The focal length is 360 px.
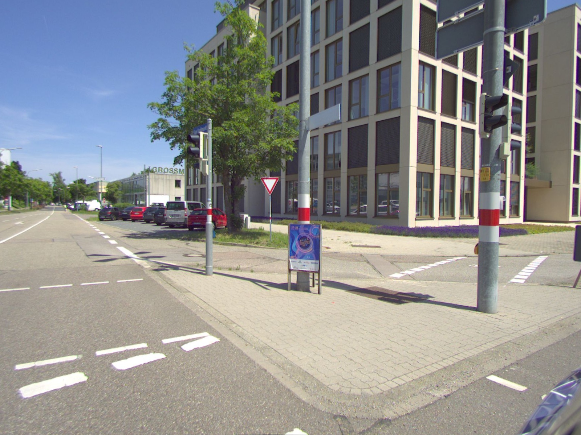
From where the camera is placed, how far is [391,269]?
9.71m

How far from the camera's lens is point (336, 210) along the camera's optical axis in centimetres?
2954

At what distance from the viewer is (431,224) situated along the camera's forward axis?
81.7 ft

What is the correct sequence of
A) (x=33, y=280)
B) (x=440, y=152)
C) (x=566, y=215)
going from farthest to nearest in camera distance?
(x=566, y=215) > (x=440, y=152) > (x=33, y=280)

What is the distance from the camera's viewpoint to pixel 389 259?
1199 centimetres

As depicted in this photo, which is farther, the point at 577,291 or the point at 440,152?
the point at 440,152

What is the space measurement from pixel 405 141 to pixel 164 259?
18.2 metres

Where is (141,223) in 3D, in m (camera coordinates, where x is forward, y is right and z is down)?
(30.65, -12.92, 0.53)

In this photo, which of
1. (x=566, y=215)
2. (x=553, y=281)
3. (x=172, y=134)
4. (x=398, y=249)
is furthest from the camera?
(x=566, y=215)

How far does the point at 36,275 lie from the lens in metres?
7.75

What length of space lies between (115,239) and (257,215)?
2029 cm

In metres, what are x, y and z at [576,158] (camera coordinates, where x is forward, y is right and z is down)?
(40.59, 30.85, -6.20)

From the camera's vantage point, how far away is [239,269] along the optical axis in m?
9.14

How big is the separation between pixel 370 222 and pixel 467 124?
10.2 m

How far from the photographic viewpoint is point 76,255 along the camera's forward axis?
1131cm

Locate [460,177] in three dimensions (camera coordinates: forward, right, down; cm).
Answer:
(2684, 1230, -282)

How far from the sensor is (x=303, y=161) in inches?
1261

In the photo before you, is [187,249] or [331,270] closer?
[331,270]

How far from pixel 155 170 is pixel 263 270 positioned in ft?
223

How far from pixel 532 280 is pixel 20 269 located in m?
12.1

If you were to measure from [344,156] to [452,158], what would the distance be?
7.72 meters

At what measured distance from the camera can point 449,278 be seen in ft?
27.8
